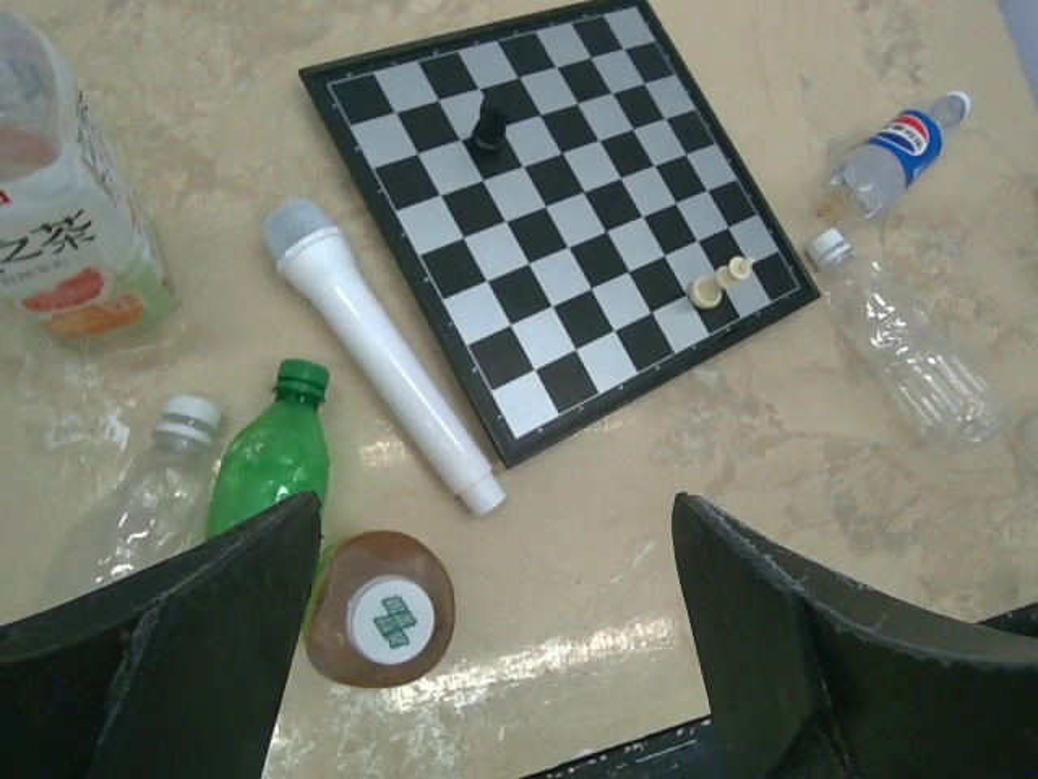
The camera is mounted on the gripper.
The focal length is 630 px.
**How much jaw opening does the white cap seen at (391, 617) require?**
1.2 in

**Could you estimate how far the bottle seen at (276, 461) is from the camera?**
13.7 in

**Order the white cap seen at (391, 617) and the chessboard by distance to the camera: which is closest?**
the white cap

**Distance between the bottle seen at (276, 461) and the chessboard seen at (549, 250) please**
9.4 in

